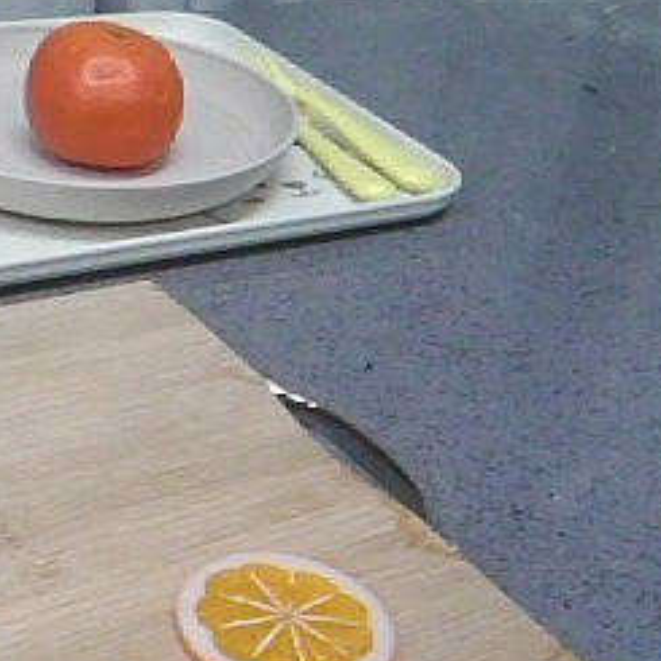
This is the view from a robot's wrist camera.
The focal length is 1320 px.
1. How far should the jaws open to grab the orange at column 101, row 82?
Approximately 6.7 cm.
2. Looking at this photo, what's the depth of the orange at column 101, row 82?
The orange at column 101, row 82 sits about 56.4 cm away.
